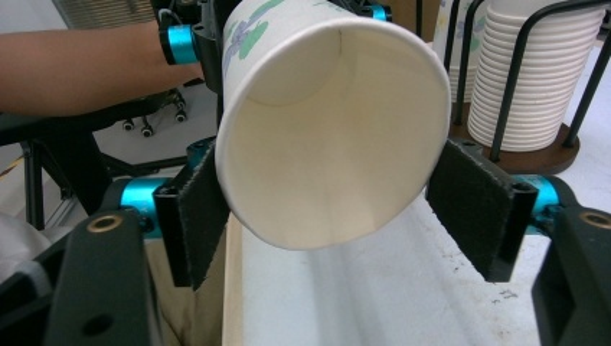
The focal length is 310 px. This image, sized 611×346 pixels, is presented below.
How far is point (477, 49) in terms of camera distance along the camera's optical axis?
30.6 cm

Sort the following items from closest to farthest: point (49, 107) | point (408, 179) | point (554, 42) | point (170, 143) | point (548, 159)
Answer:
point (408, 179) → point (554, 42) → point (548, 159) → point (49, 107) → point (170, 143)

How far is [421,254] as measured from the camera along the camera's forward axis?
0.722ft

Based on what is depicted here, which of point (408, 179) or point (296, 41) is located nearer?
point (296, 41)

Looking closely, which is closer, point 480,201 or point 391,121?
point 480,201

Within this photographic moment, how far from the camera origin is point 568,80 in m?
0.234

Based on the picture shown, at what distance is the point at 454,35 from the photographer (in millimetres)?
323

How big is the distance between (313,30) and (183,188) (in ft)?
0.144

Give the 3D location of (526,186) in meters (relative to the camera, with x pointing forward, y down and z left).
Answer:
(0.070, 0.003, -0.050)

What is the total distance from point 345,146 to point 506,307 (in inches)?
5.89

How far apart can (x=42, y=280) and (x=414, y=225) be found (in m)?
0.225

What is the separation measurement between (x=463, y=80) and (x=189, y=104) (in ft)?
7.032

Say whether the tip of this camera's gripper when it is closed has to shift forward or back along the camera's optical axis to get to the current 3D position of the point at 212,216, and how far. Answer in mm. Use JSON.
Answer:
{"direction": "back", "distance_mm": 29}

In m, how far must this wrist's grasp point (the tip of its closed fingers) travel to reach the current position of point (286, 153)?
0.023

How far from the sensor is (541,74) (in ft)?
0.754

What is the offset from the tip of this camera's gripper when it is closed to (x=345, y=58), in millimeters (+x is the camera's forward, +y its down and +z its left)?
(13, -52, -7)

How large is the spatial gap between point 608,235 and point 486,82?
0.775 ft

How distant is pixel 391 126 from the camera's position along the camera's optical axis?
0.104 metres

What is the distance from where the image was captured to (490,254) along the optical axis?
0.251 feet

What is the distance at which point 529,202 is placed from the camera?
0.226 feet

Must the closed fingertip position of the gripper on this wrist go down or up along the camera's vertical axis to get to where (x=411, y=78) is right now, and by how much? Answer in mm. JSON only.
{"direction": "up", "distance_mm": 33}

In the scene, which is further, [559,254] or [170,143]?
[170,143]

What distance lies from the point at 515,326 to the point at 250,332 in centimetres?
15.4

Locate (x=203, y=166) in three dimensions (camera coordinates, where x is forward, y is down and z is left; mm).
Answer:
(80, -2, 26)

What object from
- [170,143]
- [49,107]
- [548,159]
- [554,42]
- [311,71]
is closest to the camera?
[311,71]

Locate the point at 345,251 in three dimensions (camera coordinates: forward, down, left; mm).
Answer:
(232, 58, -30)

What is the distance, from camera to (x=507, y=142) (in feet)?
0.879
